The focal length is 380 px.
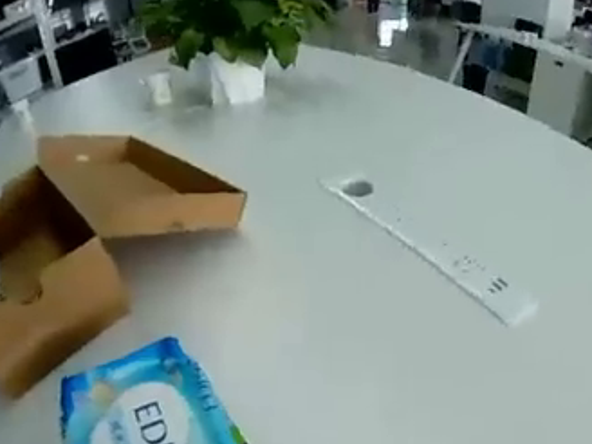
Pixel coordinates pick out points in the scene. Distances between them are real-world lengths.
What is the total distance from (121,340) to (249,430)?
15.2 cm

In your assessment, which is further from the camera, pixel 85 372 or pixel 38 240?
pixel 38 240

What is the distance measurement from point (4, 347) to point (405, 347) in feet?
1.112

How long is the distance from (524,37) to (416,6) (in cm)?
333.2

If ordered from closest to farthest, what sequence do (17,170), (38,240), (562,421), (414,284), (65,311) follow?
1. (562,421)
2. (65,311)
3. (414,284)
4. (38,240)
5. (17,170)

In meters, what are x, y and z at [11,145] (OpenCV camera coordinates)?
(-0.819, -0.277, 0.881)

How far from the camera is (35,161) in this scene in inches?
28.20

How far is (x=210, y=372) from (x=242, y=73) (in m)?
0.650

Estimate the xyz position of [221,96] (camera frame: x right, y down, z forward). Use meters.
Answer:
(-0.157, -0.277, 0.786)

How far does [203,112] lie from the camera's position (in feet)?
2.556

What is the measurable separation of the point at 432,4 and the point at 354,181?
6304 mm

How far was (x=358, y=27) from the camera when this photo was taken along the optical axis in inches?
213.53

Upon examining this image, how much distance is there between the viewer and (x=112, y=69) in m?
1.538

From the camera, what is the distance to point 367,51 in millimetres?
4638

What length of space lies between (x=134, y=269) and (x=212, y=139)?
330mm

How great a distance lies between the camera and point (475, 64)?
3534 mm

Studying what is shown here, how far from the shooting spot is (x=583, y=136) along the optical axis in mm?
2483

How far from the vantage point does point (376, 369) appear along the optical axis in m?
0.275

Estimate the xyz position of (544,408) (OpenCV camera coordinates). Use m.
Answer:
(0.202, 0.137, 0.230)

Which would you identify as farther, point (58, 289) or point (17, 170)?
point (17, 170)

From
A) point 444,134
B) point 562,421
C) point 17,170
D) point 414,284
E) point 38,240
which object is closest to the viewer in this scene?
point 562,421

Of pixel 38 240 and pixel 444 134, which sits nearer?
pixel 38 240

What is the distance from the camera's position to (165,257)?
1.310ft
